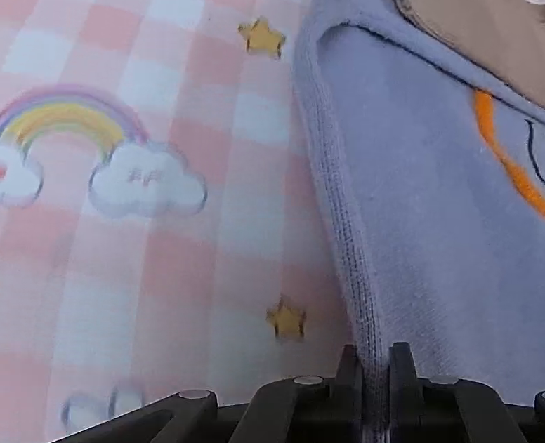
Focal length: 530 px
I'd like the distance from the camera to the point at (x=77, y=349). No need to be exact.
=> ~16 centimeters.
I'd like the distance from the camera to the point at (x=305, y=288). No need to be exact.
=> ~20 centimeters.
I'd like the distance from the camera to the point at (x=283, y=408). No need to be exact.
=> ~9 centimeters.
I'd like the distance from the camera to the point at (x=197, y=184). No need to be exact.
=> ~20 centimeters.
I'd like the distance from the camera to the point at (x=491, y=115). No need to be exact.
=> ~27 centimeters.
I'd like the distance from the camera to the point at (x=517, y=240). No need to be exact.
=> ~22 centimeters.
